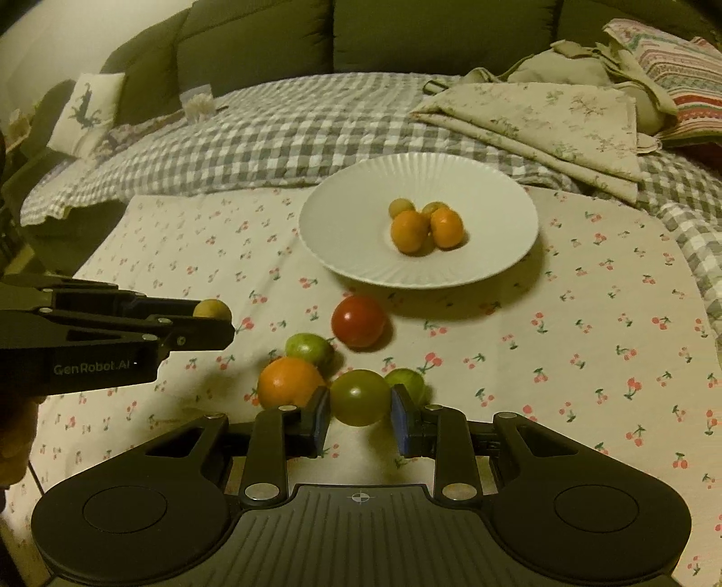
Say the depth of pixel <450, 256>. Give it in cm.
It's roughly 27 cm from the lens.

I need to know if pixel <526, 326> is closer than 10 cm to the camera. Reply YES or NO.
NO

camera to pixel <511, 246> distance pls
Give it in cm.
Depth: 24 cm.

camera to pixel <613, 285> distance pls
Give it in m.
I'd estimate 0.23 m.

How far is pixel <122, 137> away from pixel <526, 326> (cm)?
Roughly 112 cm.

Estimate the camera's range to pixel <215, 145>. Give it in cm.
43 cm, roughly.

